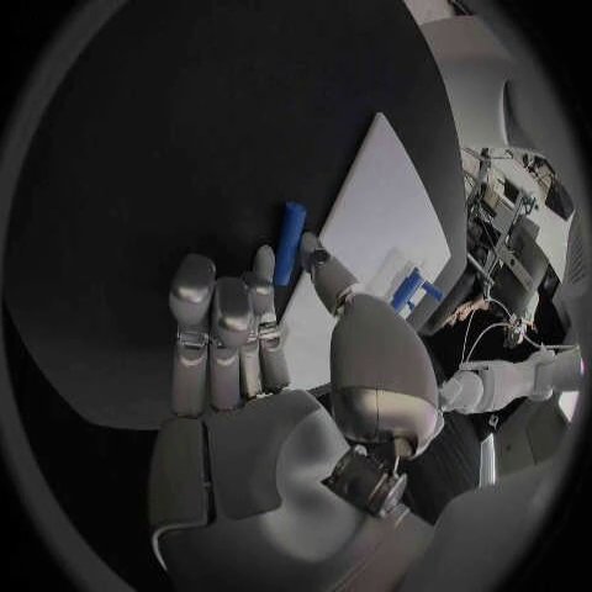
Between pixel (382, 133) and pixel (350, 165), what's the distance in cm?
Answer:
3.4cm
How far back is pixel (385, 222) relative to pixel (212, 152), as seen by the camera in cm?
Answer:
7.4cm
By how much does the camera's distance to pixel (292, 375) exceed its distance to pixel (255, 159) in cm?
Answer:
19.6cm
